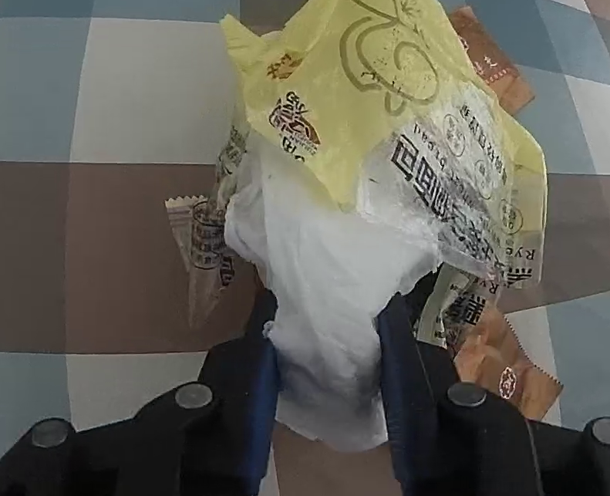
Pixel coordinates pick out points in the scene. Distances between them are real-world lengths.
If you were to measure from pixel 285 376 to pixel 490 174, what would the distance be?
0.097 metres

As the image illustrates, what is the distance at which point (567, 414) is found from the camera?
0.595ft

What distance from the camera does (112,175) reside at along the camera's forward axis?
0.151 meters

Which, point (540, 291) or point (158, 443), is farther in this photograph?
point (540, 291)

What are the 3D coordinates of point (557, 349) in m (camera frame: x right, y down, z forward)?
(0.111, 0.048, 0.188)

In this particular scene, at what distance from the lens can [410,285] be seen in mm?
116

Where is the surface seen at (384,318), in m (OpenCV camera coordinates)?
(0.017, 0.016, 0.104)

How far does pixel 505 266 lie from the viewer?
152mm

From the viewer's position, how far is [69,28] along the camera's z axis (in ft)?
0.516

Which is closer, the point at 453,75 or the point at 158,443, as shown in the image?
the point at 158,443

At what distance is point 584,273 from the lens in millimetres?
203

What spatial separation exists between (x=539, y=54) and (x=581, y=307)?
0.476 ft

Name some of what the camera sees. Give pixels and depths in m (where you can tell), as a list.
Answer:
- yellow printed bag [366, 66]: 0.117 m
- clear printed wrapper [451, 197]
- checkered table [81, 251]: 0.142 m
- crumpled white plastic bag [328, 282]: 0.102 m
- orange snack packet [513, 375]: 0.169 m

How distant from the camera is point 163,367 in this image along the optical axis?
0.142m

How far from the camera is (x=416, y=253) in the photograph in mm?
117

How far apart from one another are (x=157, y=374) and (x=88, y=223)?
53 mm

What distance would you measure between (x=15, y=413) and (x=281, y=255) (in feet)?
0.337

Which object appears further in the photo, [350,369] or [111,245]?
[111,245]
